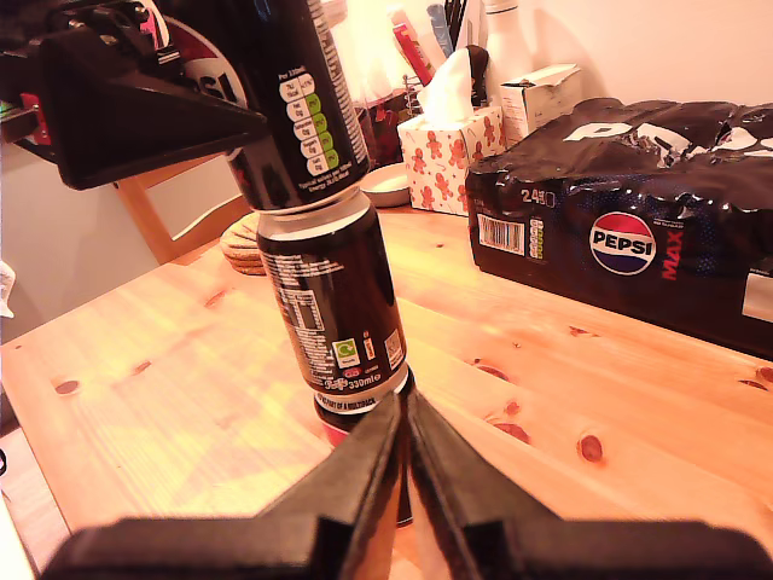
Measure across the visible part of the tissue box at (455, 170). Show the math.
Real size ≈ 12.1 cm
Endpoints: (450, 125), (460, 214)
Apparent size = sqrt((460 - 450)^2 + (214 - 125)^2) = 90 px
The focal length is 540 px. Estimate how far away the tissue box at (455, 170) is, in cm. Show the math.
Distance from the camera = focal length * real size / apparent size = 540 * 12.1 / 90 = 72.6 cm
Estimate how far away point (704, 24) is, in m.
0.593
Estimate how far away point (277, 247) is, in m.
0.258
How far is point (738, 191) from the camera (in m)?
0.407
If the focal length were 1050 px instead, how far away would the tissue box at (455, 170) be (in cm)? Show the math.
Distance from the camera = focal length * real size / apparent size = 1050 * 12.1 / 90 = 141.2 cm
